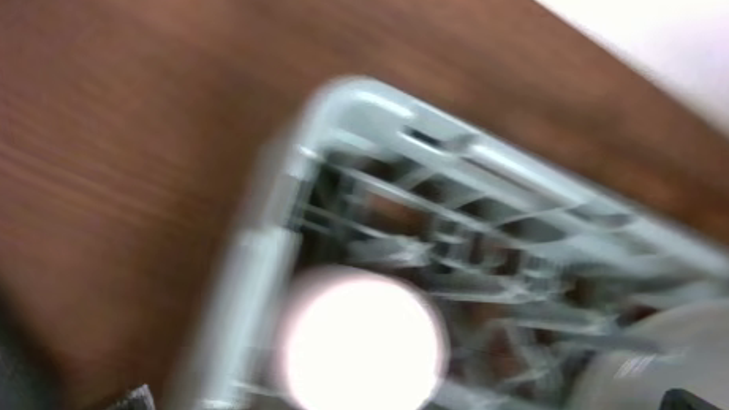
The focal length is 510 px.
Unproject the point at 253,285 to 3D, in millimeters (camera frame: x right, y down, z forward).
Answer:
(-39, 29, 186)

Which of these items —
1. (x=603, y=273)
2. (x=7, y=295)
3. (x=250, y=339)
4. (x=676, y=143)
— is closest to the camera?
(x=250, y=339)

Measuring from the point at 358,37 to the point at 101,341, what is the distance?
0.224 m

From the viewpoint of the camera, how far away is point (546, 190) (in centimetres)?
23.9

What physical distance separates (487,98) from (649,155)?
14.9 cm

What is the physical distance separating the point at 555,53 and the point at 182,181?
27.5cm

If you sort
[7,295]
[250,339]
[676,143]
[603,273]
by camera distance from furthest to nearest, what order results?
[676,143], [603,273], [7,295], [250,339]

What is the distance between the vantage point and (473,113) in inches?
13.63

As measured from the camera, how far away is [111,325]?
262 millimetres

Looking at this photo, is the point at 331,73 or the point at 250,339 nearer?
the point at 250,339

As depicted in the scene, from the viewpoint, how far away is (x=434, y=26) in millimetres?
346

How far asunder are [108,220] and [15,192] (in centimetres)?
4.3

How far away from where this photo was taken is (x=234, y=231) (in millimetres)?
286

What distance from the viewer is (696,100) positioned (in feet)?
1.363

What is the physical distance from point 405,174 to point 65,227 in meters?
0.172

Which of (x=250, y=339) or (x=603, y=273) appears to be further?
(x=603, y=273)

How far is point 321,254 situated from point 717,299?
0.229 meters

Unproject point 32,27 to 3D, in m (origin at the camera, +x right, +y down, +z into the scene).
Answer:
(-0.167, -0.089, 0.272)

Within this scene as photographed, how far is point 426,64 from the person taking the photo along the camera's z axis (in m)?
0.340

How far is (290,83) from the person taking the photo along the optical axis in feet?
1.016

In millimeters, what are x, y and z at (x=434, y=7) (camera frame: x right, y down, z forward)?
(47, -133, 348)

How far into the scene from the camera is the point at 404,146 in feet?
0.787

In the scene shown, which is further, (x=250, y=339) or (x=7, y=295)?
(x=7, y=295)
